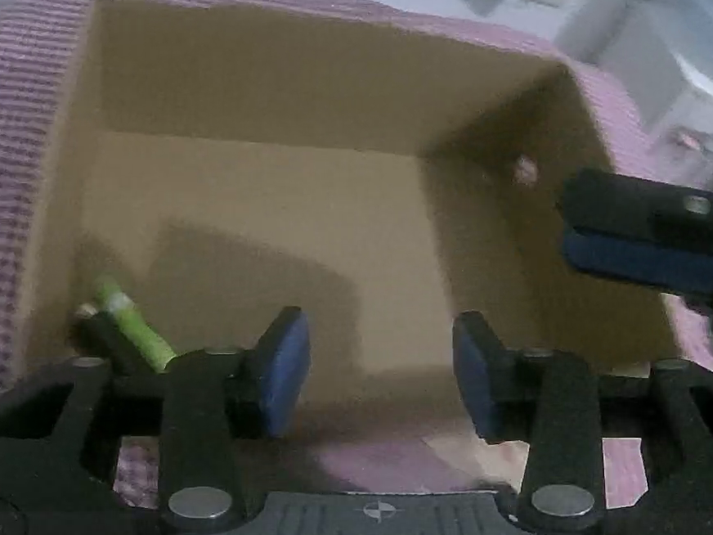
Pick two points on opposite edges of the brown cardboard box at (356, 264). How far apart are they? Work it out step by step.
Real size ≈ 22.6 cm
Edge pixels: (335, 417), (390, 27)
Size in the image = √((390 - 335)² + (417 - 27)²) = 394 px
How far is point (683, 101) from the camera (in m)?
0.971
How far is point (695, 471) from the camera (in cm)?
6.2
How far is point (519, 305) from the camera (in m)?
0.404
